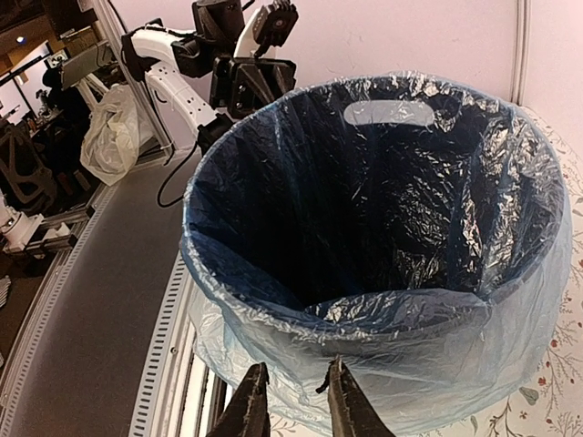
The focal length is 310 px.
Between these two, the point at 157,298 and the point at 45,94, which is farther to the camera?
the point at 45,94

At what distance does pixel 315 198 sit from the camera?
0.28 m

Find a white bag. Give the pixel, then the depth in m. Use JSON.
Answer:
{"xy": [109, 137], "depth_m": 0.812}

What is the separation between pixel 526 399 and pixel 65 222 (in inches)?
44.13

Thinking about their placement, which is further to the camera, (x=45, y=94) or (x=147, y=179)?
(x=45, y=94)

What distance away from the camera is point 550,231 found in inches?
4.15

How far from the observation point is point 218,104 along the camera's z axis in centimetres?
33.8

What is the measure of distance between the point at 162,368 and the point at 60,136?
12.025 ft

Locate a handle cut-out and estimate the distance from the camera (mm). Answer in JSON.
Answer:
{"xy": [390, 112], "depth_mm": 253}

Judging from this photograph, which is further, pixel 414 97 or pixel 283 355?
pixel 414 97

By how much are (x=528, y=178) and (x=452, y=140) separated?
0.305 feet

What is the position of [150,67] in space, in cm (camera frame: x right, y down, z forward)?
(-30.1, -31.5, 55.9)

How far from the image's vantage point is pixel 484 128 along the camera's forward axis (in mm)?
192

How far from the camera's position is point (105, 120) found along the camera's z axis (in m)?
0.89

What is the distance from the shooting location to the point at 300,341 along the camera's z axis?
10.6 cm

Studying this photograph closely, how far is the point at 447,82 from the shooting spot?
0.21 m

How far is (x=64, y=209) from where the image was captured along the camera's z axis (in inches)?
91.23

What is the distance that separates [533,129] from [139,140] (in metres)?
0.91

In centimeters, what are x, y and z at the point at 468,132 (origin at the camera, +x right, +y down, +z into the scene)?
(13.6, -6.5, 20.9)
